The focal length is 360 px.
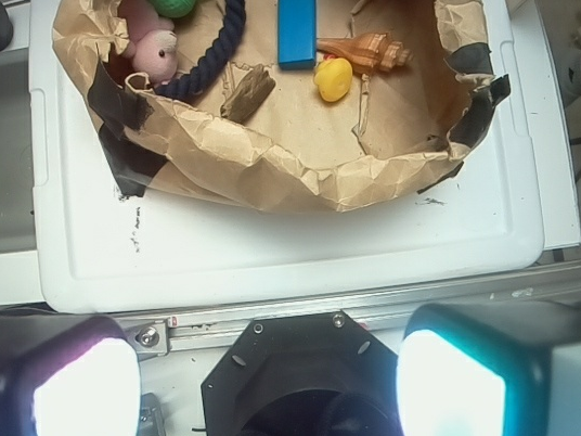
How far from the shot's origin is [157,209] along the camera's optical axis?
12.32 inches

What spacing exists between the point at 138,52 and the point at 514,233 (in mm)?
359

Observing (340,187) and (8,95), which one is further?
(8,95)

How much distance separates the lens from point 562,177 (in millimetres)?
330

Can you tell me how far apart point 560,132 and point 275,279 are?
297 mm

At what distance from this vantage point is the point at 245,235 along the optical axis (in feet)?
1.031

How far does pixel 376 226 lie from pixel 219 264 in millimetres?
142

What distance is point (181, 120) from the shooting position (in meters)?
0.176

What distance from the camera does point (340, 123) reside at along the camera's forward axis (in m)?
0.298

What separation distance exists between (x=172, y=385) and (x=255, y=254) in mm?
141

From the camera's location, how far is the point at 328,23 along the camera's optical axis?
29.9cm

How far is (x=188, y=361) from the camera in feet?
1.032

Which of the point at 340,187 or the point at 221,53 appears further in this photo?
the point at 221,53

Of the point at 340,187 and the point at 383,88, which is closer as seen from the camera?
the point at 340,187

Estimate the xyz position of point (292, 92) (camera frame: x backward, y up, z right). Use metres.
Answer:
(-0.298, 0.105, 0.002)

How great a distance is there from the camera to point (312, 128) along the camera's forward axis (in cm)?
29.8

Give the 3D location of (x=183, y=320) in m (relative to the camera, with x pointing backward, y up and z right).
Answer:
(-0.313, -0.092, -0.095)

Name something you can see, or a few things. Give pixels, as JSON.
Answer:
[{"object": "shell", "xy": [370, 51]}]
